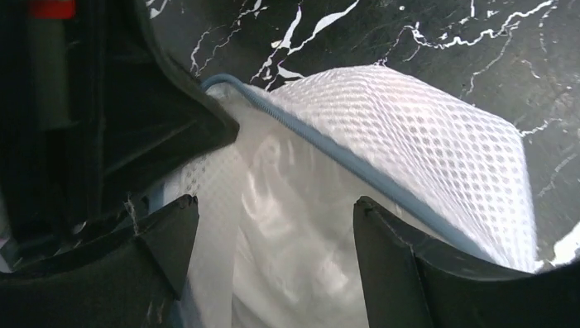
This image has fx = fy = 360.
For point (329, 98) and point (139, 16), whose distance to the camera is larger?
A: point (139, 16)
B: point (329, 98)
B
How far is point (270, 284) from where the picture was taken?
A: 195 mm
B: 309 mm
A
Do you think point (395, 122) or point (16, 267) is closer to the camera?
A: point (395, 122)
B: point (16, 267)
B
Point (452, 284) is how far from the camera?
A: 32 mm
B: 60 mm
B
Camera distance of point (395, 270)?
A: 130 mm
B: 64 mm
C: 91 mm
C
